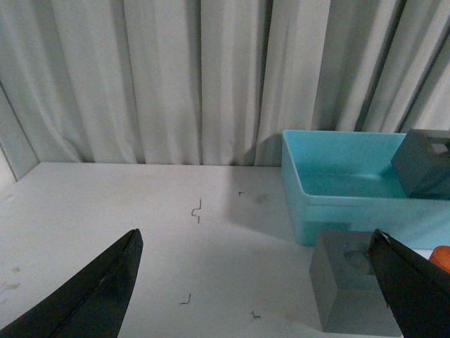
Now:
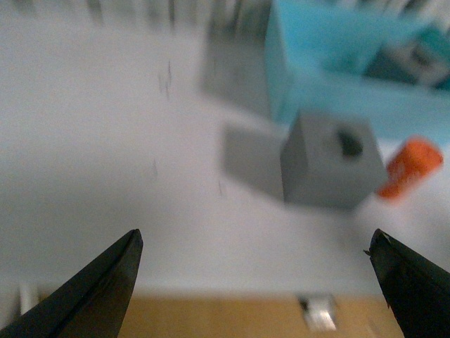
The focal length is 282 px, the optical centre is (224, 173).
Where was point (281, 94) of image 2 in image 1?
[301, 216]
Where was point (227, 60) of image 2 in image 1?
[250, 187]
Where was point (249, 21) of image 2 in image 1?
[266, 153]
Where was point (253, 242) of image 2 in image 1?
out of view
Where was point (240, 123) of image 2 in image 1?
[267, 245]
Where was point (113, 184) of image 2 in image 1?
[150, 318]
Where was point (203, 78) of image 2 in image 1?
[230, 206]
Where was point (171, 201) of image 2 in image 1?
[206, 333]
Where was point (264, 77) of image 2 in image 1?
[285, 199]
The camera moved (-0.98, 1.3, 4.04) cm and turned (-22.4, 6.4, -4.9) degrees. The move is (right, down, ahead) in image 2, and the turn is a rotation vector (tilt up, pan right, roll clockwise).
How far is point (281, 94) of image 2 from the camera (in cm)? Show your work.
In image 1: (301, 216)
Lens distortion: small
Corrected for the turn = (301, 216) rotated by (22.4, -6.4, 4.9) degrees = (269, 110)
Disparity in y = 110 - 94 = 16 px
Pixels from centre = 110 - 173 = -63 px
Depth = (focal length * move down - pixels from centre * move ahead) / disparity = (282 * 1.3 - (-63) * 4.04) / 16 = (366.6 - (-254.52)) / 16 = 621.12 / 16 = 38.8 cm
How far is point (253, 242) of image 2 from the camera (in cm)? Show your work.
In image 1: out of view, so can't triangulate
Estimated depth: about 31.9 cm
